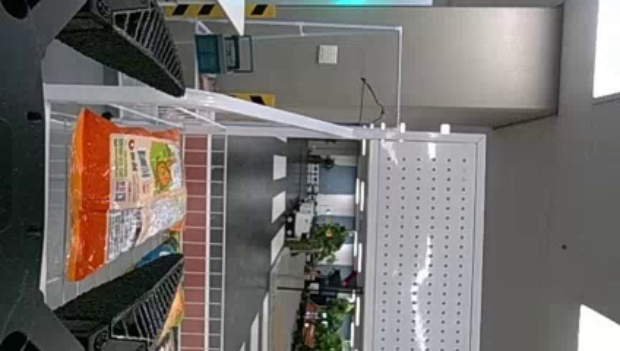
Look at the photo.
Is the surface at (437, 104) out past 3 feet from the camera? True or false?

true

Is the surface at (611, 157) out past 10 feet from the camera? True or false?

false

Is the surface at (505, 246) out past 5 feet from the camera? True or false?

true

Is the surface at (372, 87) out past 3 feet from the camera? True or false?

true

